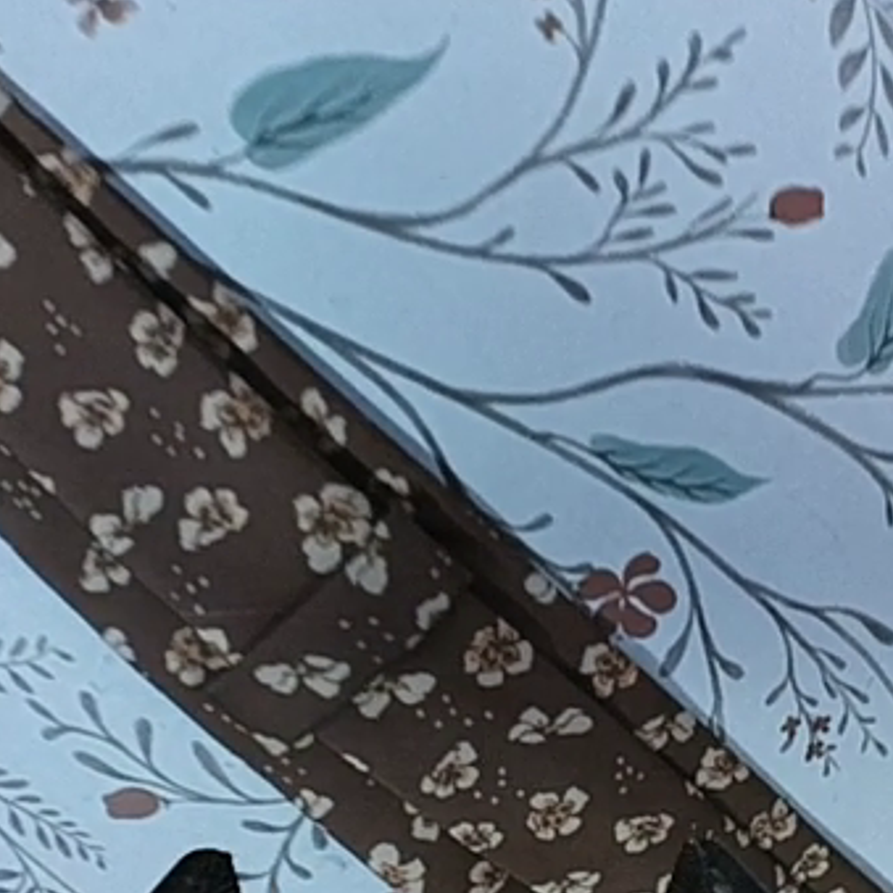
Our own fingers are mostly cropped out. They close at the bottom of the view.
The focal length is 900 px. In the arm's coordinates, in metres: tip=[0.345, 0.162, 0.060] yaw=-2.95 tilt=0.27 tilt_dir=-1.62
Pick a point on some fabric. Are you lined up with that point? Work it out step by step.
Fabric: pixel (156, 467)
Going straight down, the gripper lands at: (434, 706)
Offset right in the image ≈ -0.040 m
Offset up in the image ≈ 0.039 m
Image right, in the arm's axes = (cos(yaw), sin(yaw)) = (cos(-2.95), sin(-2.95)) = (-0.982, -0.190)
Image up, in the arm's axes = (-sin(yaw), cos(yaw)) = (0.190, -0.982)
Move = offset right × image right + offset up × image up = -0.040 × (-0.982, -0.190) + 0.039 × (0.190, -0.982) = (0.047, -0.031) m
Target = tip + move = (0.345, 0.162) + (0.047, -0.031) = (0.392, 0.131) m
Distance to move = √(0.047² + (-0.031)²) = 0.056 m
Lined up (within 0.02 m)? 0.056 ≥ 0.02, so no
